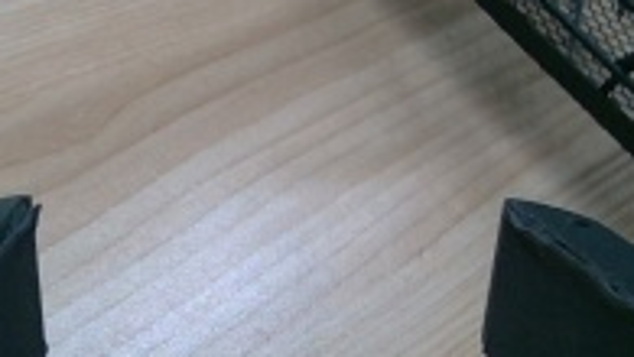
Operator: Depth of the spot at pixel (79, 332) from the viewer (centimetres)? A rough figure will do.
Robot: Roughly 14 centimetres.
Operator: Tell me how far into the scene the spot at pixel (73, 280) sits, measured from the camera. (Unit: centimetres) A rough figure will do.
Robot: Approximately 14 centimetres.
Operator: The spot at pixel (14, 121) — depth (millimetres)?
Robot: About 164 millimetres.
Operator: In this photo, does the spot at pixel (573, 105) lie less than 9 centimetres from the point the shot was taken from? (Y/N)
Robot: N.
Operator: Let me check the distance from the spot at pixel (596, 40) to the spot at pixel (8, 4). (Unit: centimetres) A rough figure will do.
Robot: The distance is about 15 centimetres.
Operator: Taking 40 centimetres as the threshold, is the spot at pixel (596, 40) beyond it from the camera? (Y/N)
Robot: N.
